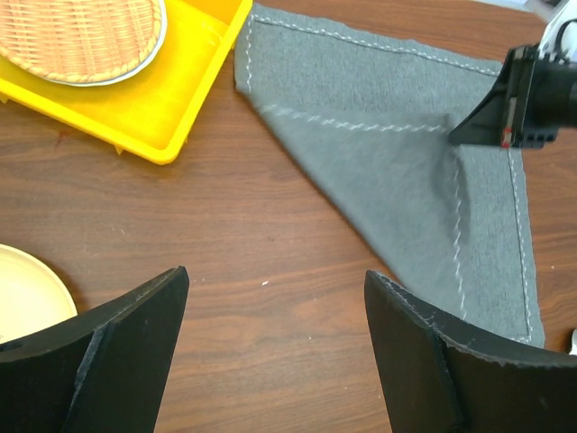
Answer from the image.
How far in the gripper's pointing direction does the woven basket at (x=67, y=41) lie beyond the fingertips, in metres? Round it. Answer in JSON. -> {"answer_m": 0.32}
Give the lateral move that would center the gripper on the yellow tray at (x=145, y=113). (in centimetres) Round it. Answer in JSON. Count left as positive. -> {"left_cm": 17}
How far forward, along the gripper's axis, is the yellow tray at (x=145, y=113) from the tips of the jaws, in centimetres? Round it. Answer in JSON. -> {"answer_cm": 30}
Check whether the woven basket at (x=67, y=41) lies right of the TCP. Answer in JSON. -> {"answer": false}
